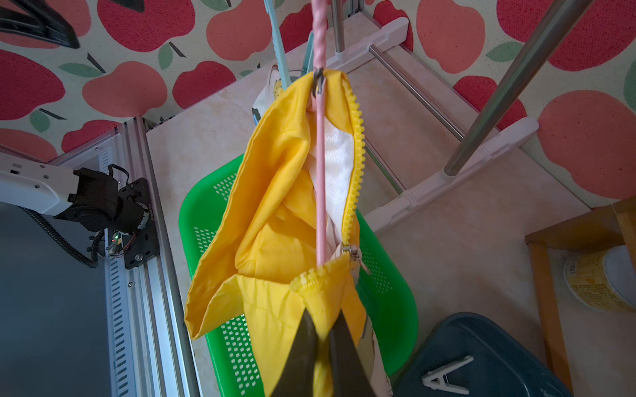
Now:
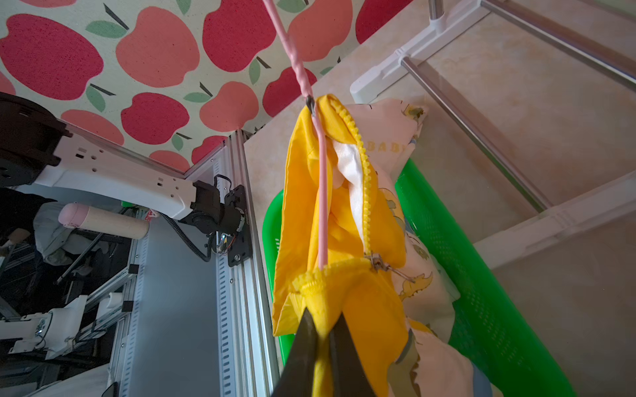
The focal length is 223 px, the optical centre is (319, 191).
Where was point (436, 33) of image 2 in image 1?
[339, 63]
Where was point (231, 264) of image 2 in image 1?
[129, 266]
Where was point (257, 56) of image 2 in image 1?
[170, 41]
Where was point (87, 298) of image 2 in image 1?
out of view
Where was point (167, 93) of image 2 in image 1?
[31, 55]
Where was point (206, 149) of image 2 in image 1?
[88, 135]
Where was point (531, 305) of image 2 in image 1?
[395, 256]
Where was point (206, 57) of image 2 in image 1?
[101, 26]
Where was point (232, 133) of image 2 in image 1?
[128, 120]
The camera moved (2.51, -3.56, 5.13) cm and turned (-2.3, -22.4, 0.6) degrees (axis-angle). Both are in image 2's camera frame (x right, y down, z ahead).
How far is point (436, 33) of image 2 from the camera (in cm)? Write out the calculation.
Match in image 1: (339, 63)
Lens distortion: small, but non-square pixels can throw off triangulation
Depth by eye ≈ 42.6 cm
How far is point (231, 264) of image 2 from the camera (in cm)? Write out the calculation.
Match in image 1: (129, 266)
Lens distortion: small
Without the rotation = (129, 266) rotated by (2.3, 22.4, -0.6) degrees = (248, 244)
Shift in y = 244 - 264 = -20 px
Pixels from centre = 244 - 191 = 53 px
Depth = (focal length × move down - pixels from centre × move ahead) / shift = (223 × (-3.56) - 53 × 5.13) / (-20) = (-793.88 - 271.89) / (-20) = -1065.77 / (-20) = 53.3 cm
